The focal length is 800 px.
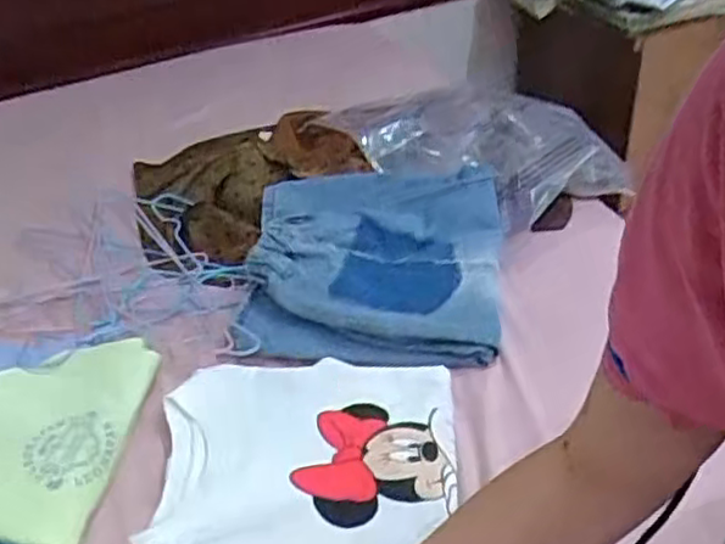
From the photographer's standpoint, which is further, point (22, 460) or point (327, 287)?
point (327, 287)

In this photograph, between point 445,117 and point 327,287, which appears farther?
point 445,117

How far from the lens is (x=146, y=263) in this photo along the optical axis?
0.958 metres

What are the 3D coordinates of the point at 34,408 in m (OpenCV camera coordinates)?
(-0.292, 0.122, 0.717)

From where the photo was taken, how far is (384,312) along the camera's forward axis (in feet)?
2.653

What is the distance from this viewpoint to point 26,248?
36.41 inches

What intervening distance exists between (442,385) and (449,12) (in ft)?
3.797

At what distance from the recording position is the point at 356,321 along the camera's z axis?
801 millimetres

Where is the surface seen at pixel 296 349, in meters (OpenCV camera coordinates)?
(-0.065, 0.077, 0.790)

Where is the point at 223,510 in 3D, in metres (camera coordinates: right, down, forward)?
(-0.114, 0.196, 0.657)

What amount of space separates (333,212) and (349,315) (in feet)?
0.466

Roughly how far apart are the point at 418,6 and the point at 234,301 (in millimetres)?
1006

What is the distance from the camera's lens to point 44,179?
4.268ft

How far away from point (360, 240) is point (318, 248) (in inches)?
1.90

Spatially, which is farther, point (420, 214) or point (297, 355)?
point (420, 214)

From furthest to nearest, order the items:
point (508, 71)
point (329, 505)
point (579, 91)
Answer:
point (508, 71)
point (579, 91)
point (329, 505)

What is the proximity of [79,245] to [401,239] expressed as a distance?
15.60 inches

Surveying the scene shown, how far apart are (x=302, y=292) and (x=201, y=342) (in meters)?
0.131

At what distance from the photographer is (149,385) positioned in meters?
0.771

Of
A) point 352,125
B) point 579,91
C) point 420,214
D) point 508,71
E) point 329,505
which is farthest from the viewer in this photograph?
point 508,71

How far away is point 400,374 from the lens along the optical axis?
0.757 metres

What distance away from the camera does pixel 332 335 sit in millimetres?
797

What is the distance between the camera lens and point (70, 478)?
0.672 metres
